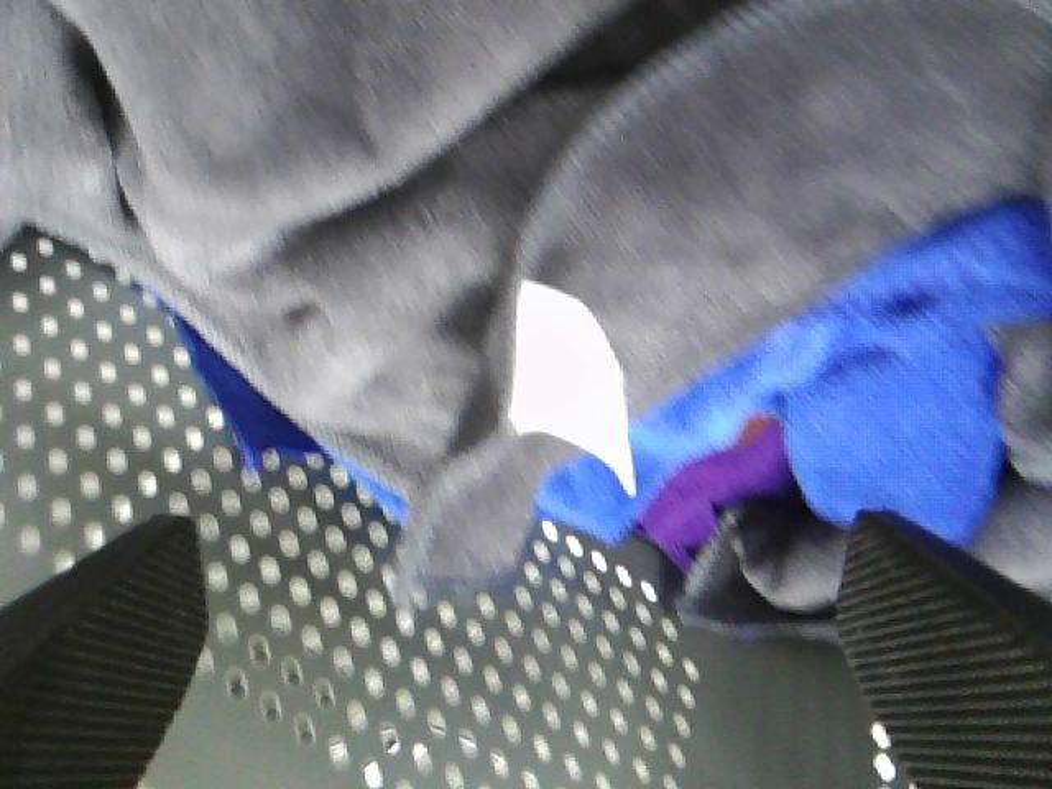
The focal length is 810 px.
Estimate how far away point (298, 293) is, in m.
0.189
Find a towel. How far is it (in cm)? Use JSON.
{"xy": [331, 247], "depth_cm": 18.1}
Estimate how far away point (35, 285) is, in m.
0.263
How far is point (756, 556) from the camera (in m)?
0.273
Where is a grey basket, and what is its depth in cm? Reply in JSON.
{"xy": [331, 643], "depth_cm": 24.2}
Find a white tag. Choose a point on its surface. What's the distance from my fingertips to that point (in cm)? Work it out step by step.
Where the fingertips would meet: pixel (522, 571), depth ~ 12.1 cm
White tag: pixel (566, 377), depth ~ 17.1 cm
Ahead = object depth - fingertip depth = 17.1 - 12.1 = 5.0 cm
Right of the fingertips ~ 0.9 cm
Down from the fingertips ~ -2.8 cm
Distance = sqrt(ahead**2 + right**2 + down**2) = sqrt(5.0**2 + 0.9**2 + (-2.8)**2) = 5.8 cm
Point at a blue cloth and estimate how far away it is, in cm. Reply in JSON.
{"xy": [872, 411], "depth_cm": 20.0}
